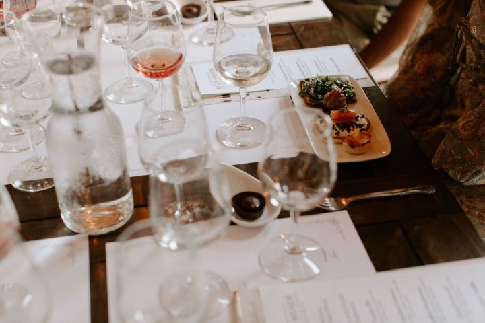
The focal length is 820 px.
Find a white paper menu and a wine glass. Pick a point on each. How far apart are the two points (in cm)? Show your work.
White paper menu: at (287, 68), depth ≈ 134.2 cm
Wine glass: at (297, 188), depth ≈ 98.0 cm
Gap across the image ≈ 18.3 cm
Depth gap = 134.2 − 98.0 = 36.2 cm
Straight-line distance = √(gap across the image² + depth gap²) = √(18.3² + 36.2²) = 40.6 cm
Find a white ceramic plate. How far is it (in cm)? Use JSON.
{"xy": [360, 109], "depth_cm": 122.1}
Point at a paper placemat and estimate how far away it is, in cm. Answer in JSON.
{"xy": [248, 247], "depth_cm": 99.0}
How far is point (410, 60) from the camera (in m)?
1.553
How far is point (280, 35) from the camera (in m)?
1.453
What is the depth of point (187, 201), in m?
0.948
